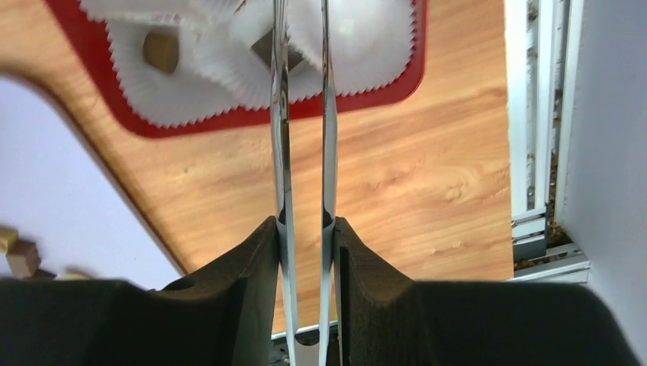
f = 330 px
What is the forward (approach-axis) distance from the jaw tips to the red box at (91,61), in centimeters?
8.5 centimeters
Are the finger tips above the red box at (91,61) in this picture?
No
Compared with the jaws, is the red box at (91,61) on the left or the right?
Left
